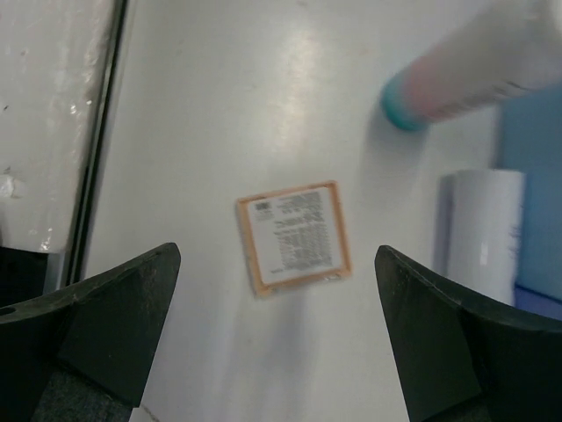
[request] Camera-wise, the spot at pixel <155, 343> or the square compact at pixel <294, 238>, which is closer?
[reply] spot at pixel <155, 343>
[request] Camera-wise, the spot at pixel <371, 241> or the spot at pixel <73, 301>, which is closer?
[reply] spot at pixel <73, 301>
[request] Camera-wise, the spot at pixel <251, 23> or the spot at pixel <418, 365>, which is closer?
[reply] spot at pixel <418, 365>
[request] Work out how far the spot at pixel <305, 206> is from the camera's viewpoint. I need it in cm.
[reply] 24.5
